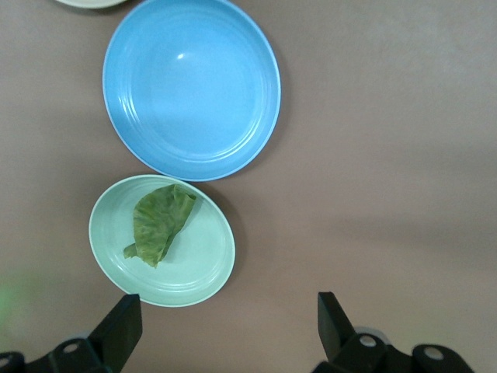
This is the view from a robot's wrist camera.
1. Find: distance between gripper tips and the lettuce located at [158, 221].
246mm
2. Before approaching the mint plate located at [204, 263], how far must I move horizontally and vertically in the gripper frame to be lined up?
50mm to the left / 73mm down
